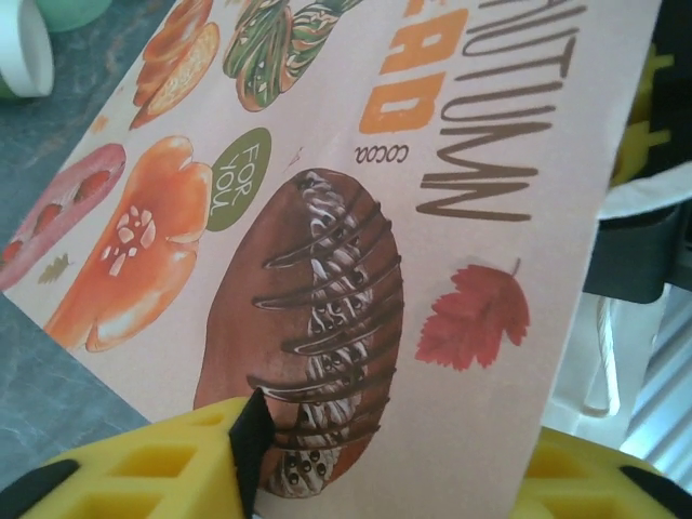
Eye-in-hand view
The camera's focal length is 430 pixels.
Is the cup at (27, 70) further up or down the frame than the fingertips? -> up
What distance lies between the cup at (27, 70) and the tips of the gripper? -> 31.8 centimeters
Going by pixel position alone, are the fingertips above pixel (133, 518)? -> yes
